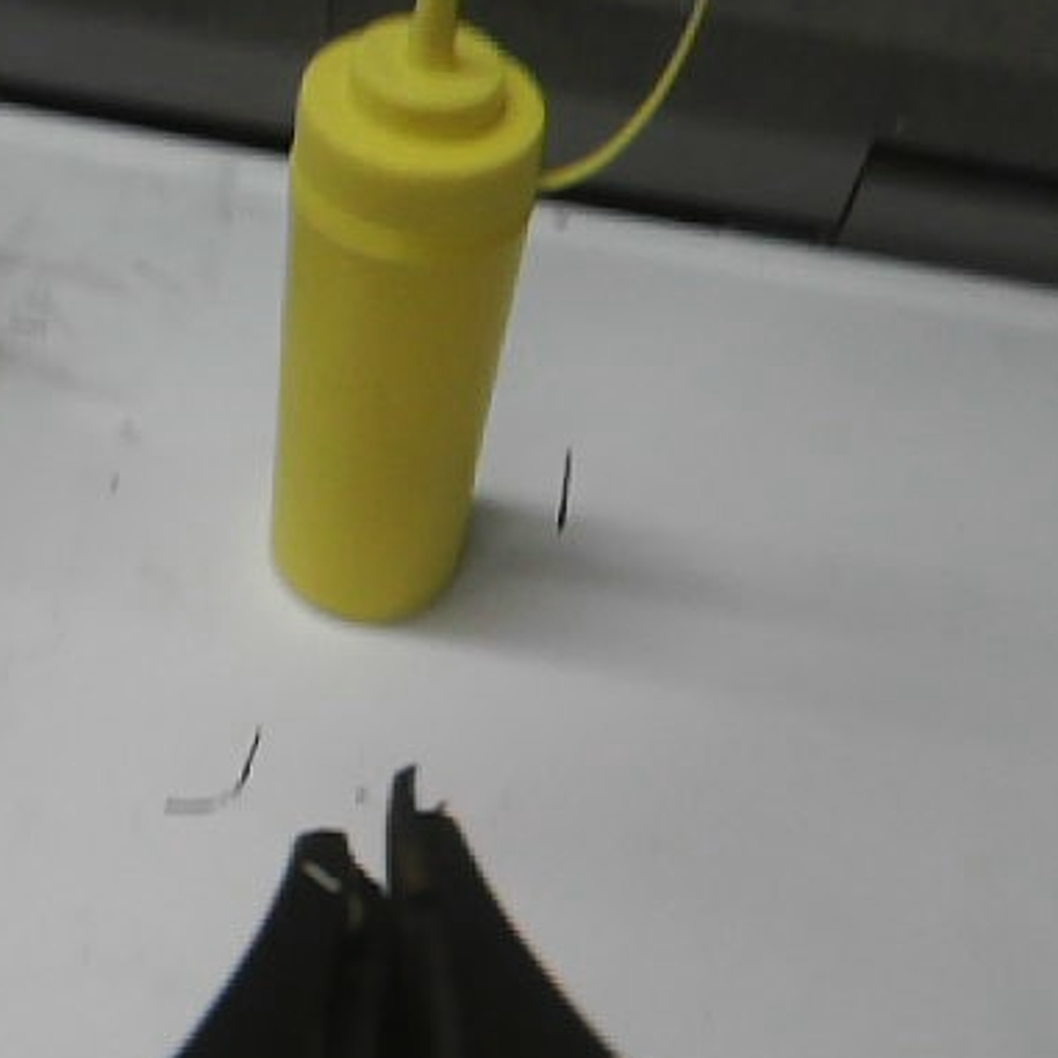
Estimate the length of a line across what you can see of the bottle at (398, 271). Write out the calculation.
True size ≈ 6.0 cm
Opposite edges: (289, 257), (512, 287)
Apparent size = √((512 − 289)² + (287 − 257)²) = 225 px
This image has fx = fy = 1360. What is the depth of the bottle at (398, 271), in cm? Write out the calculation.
Depth = focal length × true size ÷ apparent size = 1360 × 6.0 ÷ 225 = 36.3 cm
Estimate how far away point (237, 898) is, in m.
0.37
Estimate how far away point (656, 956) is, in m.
0.37
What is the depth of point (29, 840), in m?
0.38
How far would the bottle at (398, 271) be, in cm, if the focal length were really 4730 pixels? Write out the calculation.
Depth = focal length × true size ÷ apparent size = 4730 × 6.0 ÷ 225 = 126.1 cm
